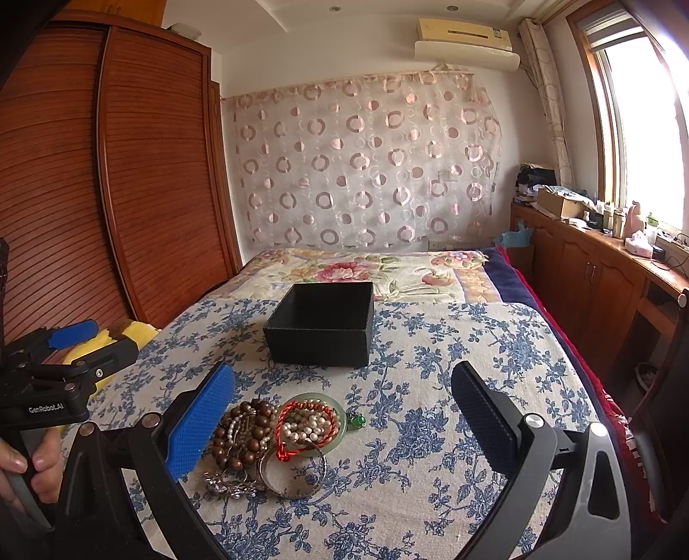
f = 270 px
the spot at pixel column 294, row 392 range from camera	28.9cm.
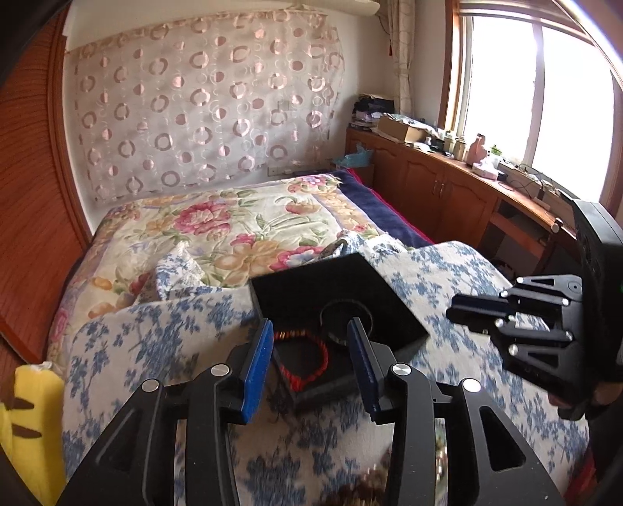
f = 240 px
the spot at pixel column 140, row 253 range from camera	76.4cm.
